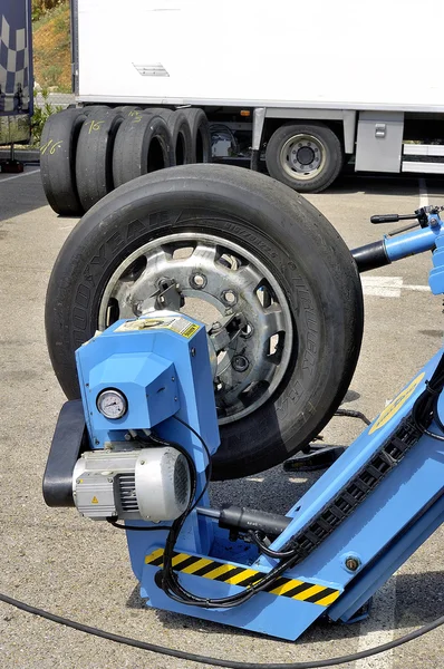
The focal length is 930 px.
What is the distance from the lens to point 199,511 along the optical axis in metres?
2.80

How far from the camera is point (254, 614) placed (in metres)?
2.74

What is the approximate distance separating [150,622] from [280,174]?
1206 cm

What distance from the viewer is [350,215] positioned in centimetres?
1175

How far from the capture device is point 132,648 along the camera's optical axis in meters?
2.71

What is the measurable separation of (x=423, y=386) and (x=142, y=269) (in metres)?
1.24

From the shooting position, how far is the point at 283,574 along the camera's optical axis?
271cm

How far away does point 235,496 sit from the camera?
12.2ft

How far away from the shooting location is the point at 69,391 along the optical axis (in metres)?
3.40

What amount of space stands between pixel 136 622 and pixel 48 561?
492 millimetres

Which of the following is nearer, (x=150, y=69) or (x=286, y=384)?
(x=286, y=384)

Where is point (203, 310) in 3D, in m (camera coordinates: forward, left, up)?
(6.79, 0.13, 0.17)

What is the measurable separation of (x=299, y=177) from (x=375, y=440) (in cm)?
1204

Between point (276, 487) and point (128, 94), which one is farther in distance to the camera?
point (128, 94)

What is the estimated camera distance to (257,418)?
3316 millimetres

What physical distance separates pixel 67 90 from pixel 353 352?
31826 millimetres

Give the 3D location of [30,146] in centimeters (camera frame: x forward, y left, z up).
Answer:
(1716, 352, 346)

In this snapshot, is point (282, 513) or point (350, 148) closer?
point (282, 513)

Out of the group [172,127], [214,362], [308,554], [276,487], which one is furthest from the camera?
[172,127]

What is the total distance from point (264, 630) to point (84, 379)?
3.01 feet

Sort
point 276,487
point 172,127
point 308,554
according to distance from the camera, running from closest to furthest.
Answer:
point 308,554
point 276,487
point 172,127

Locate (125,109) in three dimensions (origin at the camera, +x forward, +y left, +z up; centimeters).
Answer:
(1245, 129, 300)

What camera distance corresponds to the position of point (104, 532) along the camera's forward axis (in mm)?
3396
